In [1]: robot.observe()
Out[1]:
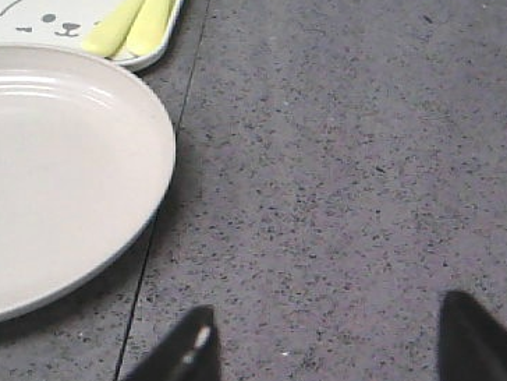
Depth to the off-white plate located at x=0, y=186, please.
It's about 388 mm away.
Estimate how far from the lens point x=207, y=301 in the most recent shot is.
That's 338 mm.
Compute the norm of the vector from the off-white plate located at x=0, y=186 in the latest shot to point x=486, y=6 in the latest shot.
Roughly 380 mm.
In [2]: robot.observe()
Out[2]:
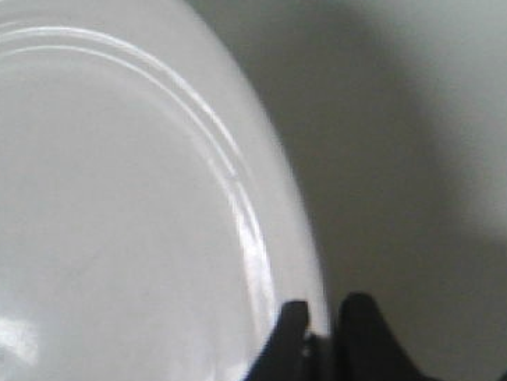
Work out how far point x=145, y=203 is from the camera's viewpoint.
The depth is 153 mm.
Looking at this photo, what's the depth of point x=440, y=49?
175 mm or so.
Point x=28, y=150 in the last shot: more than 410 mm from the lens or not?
No.
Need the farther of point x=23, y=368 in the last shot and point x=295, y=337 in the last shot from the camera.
Point x=23, y=368 in the last shot, by depth.
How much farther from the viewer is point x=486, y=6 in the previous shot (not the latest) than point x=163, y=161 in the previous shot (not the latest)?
By about 158 mm.
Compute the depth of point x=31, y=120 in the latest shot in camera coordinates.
Somewhere near 172 mm.
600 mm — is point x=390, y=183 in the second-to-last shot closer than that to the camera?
Yes.
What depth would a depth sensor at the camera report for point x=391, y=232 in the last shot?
171 mm or so.
